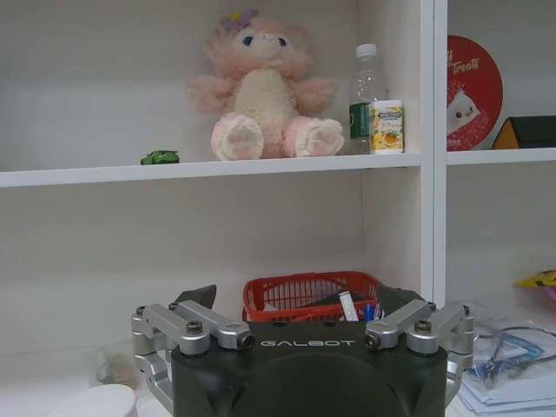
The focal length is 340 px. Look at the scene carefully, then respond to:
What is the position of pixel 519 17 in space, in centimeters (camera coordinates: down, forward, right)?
(-41.2, 71.2, 50.2)

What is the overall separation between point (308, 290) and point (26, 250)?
0.561 meters

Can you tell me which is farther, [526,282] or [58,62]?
[526,282]

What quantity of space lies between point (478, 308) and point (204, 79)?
714 millimetres

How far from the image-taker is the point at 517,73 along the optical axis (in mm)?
726

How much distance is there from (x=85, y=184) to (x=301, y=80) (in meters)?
0.453

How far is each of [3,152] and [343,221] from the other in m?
0.669

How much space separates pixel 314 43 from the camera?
2.194 ft

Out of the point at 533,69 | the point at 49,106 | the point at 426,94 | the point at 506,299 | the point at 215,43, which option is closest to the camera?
the point at 426,94

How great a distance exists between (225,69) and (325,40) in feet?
0.729

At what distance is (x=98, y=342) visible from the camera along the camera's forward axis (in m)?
0.691

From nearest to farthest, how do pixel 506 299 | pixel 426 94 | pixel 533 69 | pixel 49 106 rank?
pixel 426 94
pixel 49 106
pixel 533 69
pixel 506 299

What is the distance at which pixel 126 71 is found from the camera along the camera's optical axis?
0.640 m

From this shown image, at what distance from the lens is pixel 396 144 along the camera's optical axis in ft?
1.677

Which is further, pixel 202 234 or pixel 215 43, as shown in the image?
pixel 202 234

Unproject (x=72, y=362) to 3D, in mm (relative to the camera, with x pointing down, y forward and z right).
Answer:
(277, 633, -386)

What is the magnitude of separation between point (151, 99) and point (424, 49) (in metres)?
0.480

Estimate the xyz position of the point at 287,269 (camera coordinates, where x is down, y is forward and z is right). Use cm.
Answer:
(11.7, 72.0, 1.8)

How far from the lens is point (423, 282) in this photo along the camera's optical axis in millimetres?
496

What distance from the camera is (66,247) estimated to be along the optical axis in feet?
2.179

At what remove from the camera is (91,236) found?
2.189ft

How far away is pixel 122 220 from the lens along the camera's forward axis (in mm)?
670

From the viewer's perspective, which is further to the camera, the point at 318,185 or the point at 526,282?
the point at 526,282
